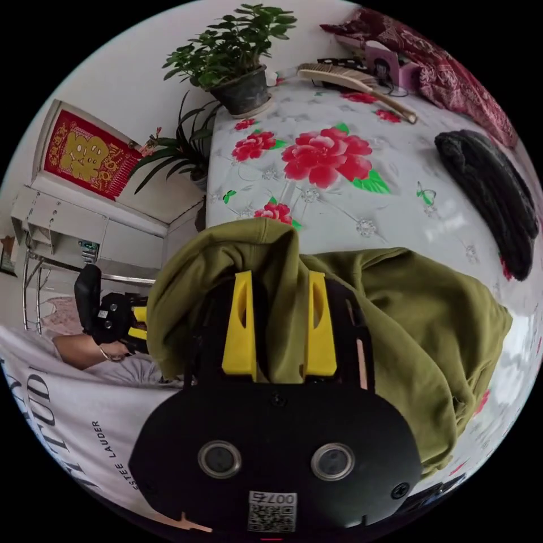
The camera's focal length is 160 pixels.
* **point (297, 393) camera depth:** 46 mm
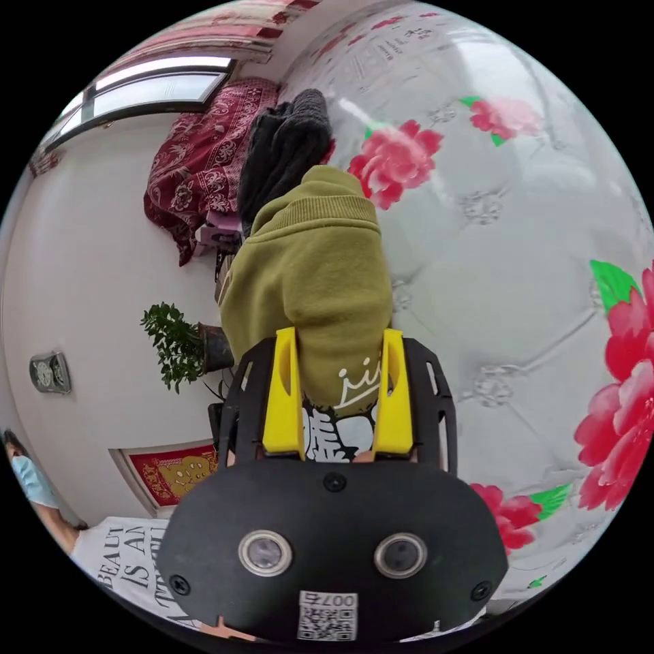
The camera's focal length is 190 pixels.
* **point (321, 477) camera depth:** 45 mm
